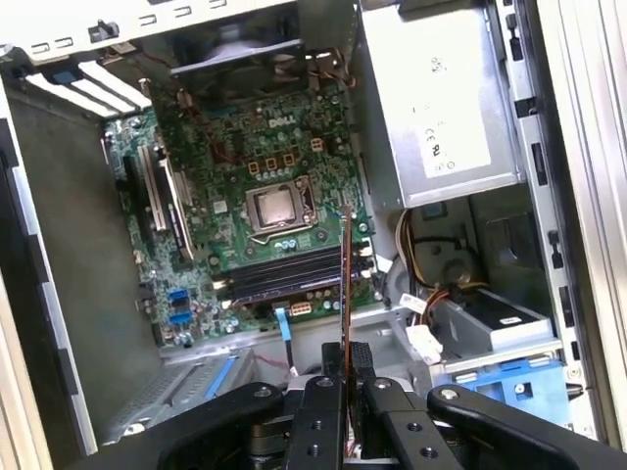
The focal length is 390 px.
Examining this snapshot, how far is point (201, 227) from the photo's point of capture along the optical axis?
0.360 m

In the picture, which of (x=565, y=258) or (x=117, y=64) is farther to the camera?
(x=117, y=64)

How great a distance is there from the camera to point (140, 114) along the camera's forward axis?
0.394m

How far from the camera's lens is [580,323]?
24.3 cm

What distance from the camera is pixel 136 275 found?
0.398 m

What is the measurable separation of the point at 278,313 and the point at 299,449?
30.3 centimetres

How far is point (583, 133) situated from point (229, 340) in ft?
1.172

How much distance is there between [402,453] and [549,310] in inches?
8.77

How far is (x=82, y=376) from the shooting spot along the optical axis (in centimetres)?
28.3

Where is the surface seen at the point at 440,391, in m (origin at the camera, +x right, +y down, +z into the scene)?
(0.036, 0.043, 0.109)

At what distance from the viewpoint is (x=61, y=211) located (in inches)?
12.15

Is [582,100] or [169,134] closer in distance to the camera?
[582,100]

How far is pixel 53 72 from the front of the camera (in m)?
0.262

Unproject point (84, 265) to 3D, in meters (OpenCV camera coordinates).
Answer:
(-0.192, 0.022, 0.321)

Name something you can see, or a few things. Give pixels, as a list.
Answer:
- ram (344,283)

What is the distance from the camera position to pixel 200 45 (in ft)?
0.829

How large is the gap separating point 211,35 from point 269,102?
0.473 feet
